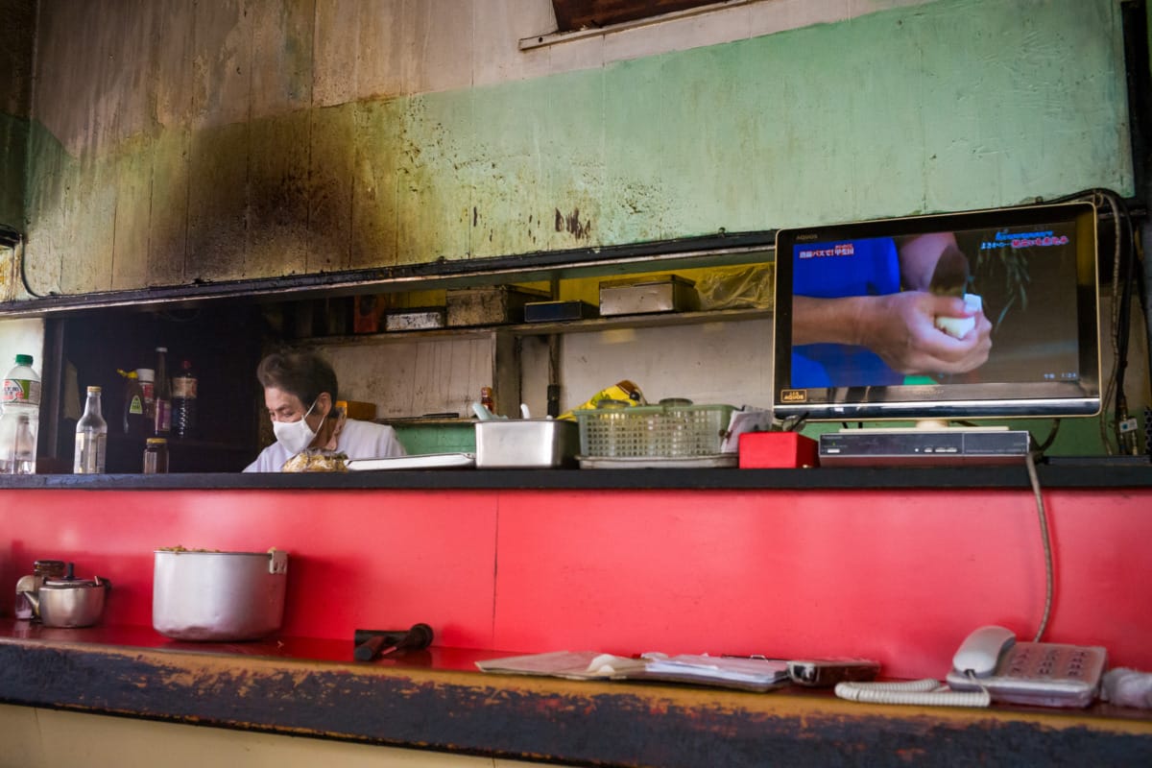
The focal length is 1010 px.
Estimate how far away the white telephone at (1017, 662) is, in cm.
149.7
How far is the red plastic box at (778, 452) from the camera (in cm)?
197.0
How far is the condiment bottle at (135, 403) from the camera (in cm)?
480.1
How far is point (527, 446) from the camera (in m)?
2.21
